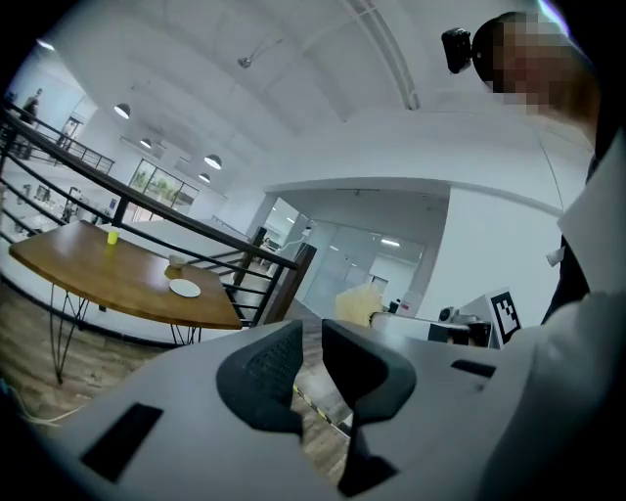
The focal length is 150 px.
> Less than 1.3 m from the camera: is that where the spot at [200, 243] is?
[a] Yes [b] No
[b] No
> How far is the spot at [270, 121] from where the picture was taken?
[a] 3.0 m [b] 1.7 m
[a] 3.0 m
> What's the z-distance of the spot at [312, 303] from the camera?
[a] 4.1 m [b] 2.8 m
[a] 4.1 m
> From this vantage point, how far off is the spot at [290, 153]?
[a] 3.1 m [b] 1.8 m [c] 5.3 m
[a] 3.1 m
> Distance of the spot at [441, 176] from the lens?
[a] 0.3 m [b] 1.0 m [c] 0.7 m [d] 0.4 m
[b] 1.0 m
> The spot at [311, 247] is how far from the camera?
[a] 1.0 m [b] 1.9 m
[b] 1.9 m
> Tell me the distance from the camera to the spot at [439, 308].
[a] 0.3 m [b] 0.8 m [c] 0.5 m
[b] 0.8 m
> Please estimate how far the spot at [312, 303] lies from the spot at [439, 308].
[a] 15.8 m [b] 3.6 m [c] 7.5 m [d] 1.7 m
[b] 3.6 m
